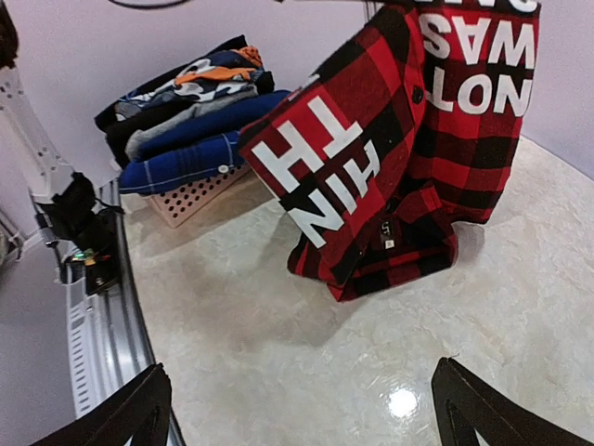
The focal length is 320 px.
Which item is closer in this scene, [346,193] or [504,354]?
[346,193]

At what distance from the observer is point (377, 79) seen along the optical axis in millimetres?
184

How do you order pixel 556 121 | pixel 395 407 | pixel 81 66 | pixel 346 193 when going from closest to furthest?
pixel 346 193
pixel 395 407
pixel 556 121
pixel 81 66

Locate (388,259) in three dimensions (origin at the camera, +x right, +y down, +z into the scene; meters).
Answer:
(0.107, 0.045, 0.365)

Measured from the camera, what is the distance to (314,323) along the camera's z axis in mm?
333

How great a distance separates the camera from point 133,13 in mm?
450

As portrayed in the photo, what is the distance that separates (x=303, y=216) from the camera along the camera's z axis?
8.07 inches

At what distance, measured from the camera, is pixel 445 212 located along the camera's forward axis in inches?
12.60

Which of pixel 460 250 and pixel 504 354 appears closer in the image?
pixel 504 354

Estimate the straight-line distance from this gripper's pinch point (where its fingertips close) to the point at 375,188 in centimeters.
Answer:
17.3

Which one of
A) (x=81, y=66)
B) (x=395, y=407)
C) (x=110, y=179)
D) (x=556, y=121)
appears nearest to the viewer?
(x=395, y=407)

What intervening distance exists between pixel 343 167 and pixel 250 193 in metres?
0.32

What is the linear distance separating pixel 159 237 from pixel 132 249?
5.3 cm

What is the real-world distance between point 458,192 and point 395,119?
0.421 feet

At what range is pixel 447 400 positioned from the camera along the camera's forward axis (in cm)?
8.1

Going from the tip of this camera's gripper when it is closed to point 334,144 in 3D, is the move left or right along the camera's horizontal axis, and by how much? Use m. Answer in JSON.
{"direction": "right", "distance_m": 0.021}

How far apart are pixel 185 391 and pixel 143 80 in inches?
22.19

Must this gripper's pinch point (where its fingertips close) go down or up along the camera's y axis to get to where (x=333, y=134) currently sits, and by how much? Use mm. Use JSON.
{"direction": "up", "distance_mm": 106}

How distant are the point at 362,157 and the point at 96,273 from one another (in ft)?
1.43

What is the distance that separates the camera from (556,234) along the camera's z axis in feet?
1.10

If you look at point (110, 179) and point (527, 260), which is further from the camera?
point (110, 179)

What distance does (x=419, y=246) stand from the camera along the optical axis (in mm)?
366

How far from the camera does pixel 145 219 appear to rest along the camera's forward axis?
1.678ft

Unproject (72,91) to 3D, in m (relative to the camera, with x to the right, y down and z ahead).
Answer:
(-0.440, -0.254, 0.473)

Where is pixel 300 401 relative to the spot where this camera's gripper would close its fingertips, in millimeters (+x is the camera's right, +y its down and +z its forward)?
(1, 123, 183)

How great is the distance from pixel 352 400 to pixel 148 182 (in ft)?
1.10

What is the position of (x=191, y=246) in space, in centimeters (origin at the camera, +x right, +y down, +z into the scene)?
(-15.6, 3.6, 44.6)
